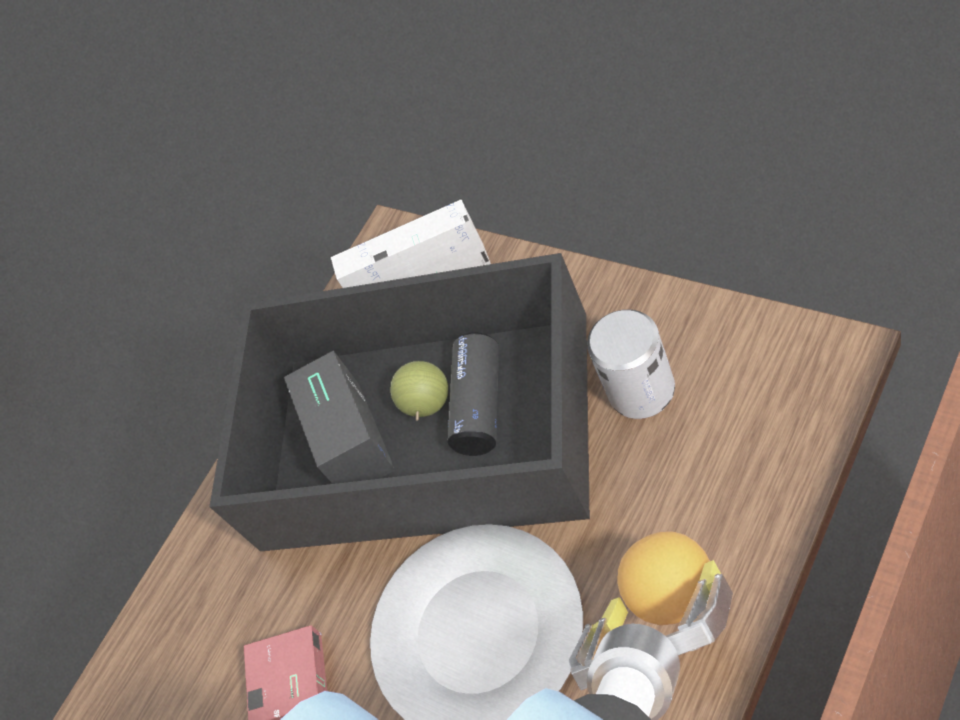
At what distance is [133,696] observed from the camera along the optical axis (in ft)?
4.227

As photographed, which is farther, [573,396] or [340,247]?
[340,247]

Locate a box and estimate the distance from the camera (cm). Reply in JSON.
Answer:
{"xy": [414, 249], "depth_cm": 139.8}

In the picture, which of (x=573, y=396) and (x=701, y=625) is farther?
(x=573, y=396)

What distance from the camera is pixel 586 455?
126.3 centimetres

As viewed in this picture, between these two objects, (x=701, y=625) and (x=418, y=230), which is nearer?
(x=701, y=625)

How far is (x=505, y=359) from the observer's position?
1.371 metres

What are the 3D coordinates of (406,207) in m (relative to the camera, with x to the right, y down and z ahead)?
(-0.152, -0.315, 2.447)

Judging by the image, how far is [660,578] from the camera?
3.323 ft

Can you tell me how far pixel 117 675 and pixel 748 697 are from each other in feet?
2.244

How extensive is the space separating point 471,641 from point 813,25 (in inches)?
65.23

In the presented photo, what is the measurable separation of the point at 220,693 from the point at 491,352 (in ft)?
1.540

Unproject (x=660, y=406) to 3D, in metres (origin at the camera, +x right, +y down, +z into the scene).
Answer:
(0.193, 0.050, 1.265)

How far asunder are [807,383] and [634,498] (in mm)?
218

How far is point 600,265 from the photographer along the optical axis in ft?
4.610

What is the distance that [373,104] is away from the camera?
264.4cm

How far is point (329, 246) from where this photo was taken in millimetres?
2455

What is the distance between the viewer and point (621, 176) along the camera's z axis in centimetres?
231.6
